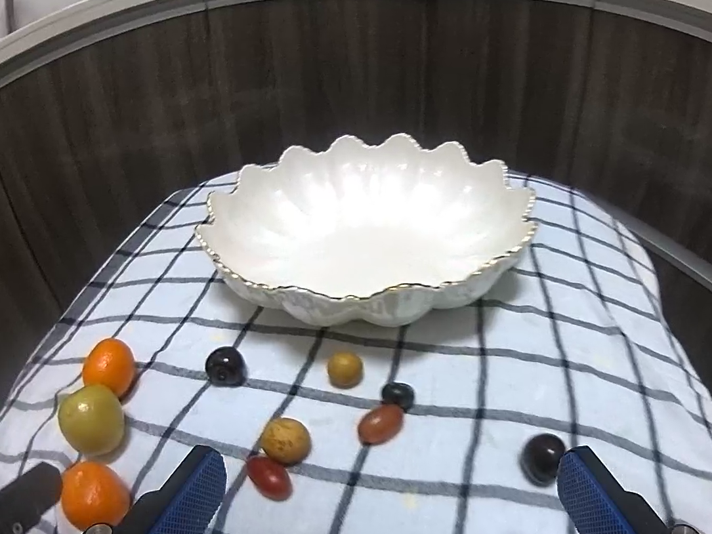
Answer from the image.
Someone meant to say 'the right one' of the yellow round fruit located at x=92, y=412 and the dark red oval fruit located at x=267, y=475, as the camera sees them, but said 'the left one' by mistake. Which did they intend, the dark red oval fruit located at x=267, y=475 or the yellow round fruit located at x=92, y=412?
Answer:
the dark red oval fruit
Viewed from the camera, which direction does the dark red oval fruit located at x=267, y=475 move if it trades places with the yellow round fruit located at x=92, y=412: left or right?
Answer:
left
